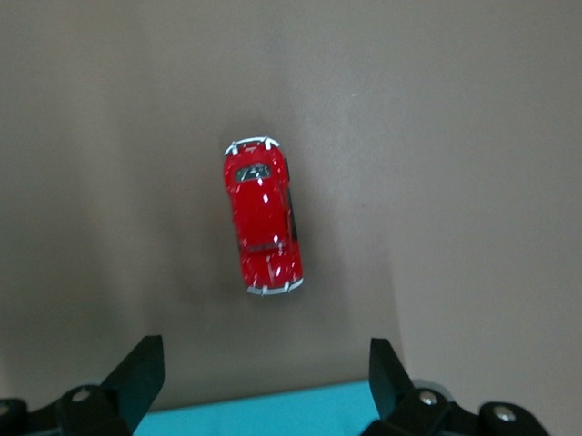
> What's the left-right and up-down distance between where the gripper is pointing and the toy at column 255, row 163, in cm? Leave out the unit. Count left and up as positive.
(1.4, 8.8)
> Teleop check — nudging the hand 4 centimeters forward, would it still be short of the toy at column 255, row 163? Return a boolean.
True
